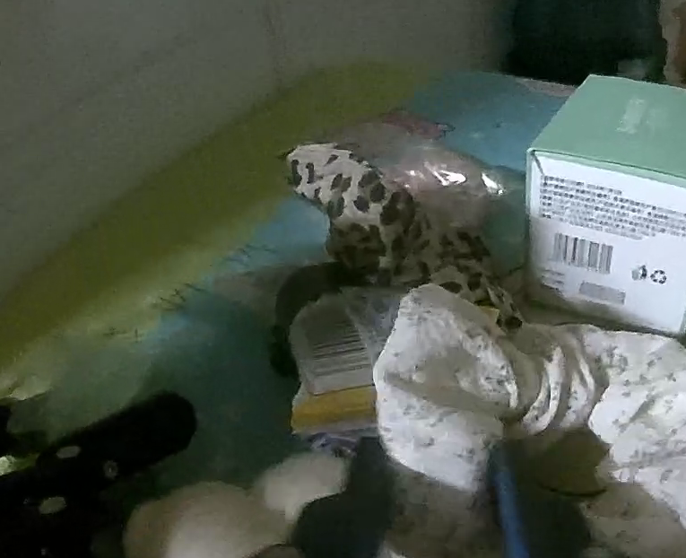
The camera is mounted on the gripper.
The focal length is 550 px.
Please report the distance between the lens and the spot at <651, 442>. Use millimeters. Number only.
114
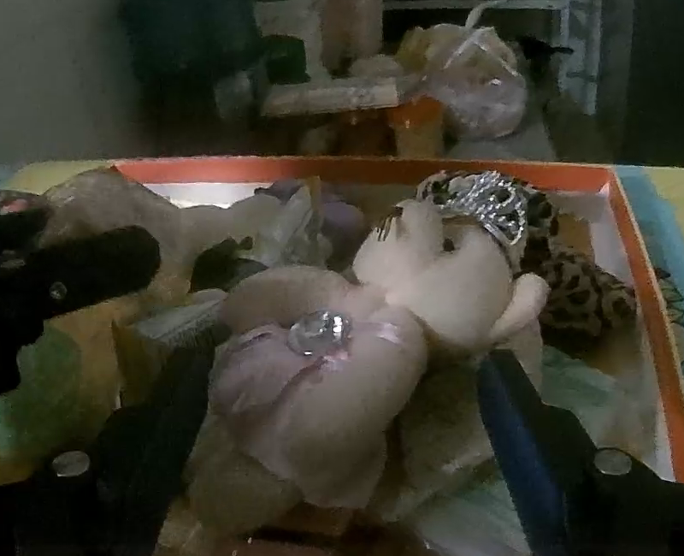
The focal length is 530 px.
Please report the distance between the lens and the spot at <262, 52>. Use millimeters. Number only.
954
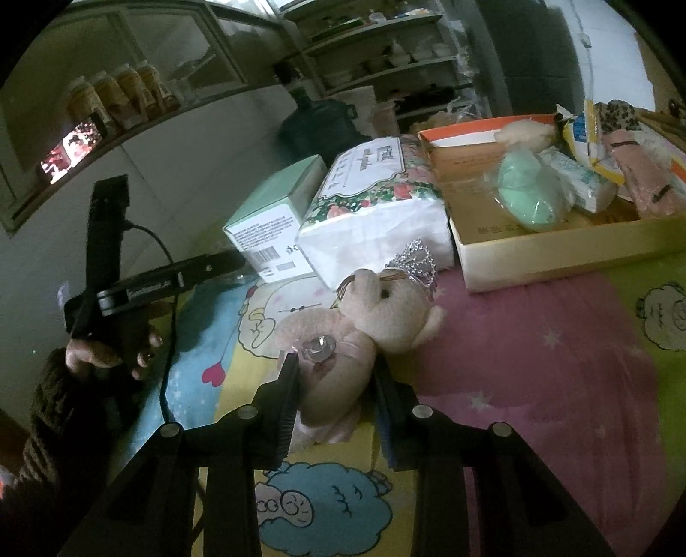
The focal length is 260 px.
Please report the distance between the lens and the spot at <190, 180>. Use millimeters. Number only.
459
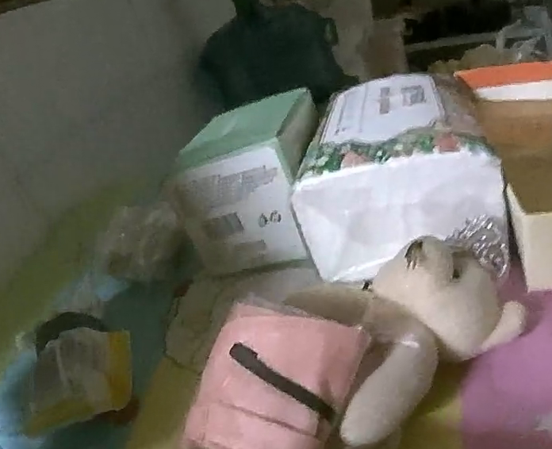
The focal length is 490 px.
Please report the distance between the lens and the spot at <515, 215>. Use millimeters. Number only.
165
